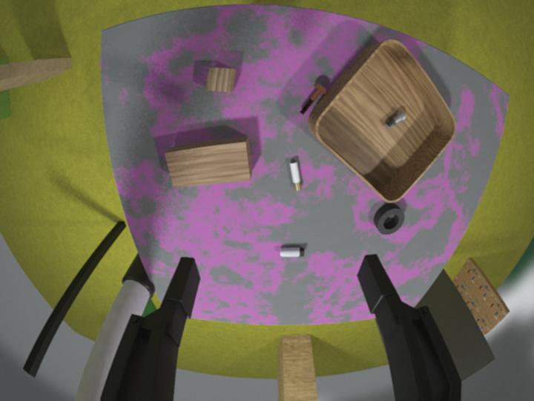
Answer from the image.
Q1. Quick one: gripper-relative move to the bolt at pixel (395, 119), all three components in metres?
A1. 0.173 m to the right, 0.073 m up and 0.184 m forward in the hand's frame.

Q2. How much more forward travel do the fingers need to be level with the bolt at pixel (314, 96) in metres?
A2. 0.188 m from the fingertips.

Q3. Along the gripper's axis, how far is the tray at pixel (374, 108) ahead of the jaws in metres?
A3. About 0.197 m along the axis.

